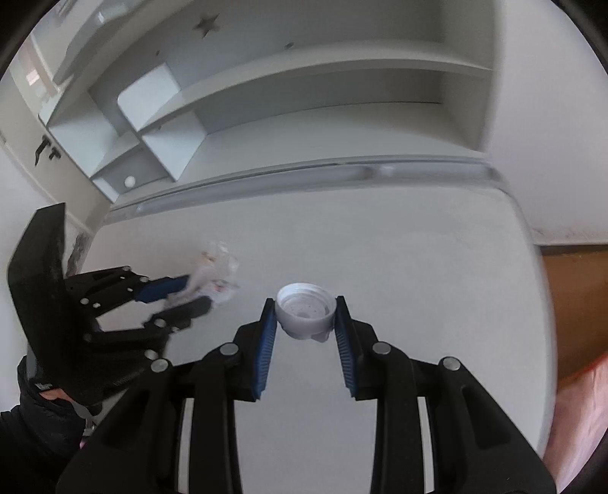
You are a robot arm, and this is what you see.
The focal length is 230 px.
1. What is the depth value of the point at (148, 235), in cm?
30.9
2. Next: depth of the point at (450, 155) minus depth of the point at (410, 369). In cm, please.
17.5
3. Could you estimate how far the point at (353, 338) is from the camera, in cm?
8.5
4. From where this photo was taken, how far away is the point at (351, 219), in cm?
22.8
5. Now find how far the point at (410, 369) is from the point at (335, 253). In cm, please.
15.4
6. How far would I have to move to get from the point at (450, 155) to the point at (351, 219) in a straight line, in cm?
16.8
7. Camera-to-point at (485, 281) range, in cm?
16.1
